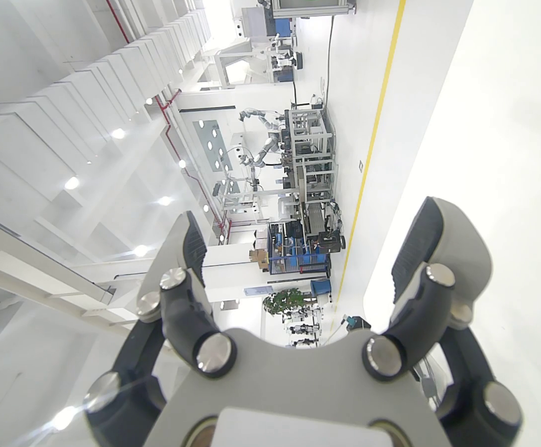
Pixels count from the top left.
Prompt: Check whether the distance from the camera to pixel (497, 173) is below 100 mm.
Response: nope

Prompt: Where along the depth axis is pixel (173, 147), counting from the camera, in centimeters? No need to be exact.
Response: 603 cm

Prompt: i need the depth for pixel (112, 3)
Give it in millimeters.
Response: 4069 mm

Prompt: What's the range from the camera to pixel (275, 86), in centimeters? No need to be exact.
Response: 519 cm

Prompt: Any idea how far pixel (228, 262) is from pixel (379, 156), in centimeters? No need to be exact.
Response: 514 cm

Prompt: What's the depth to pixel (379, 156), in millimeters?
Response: 2089 mm

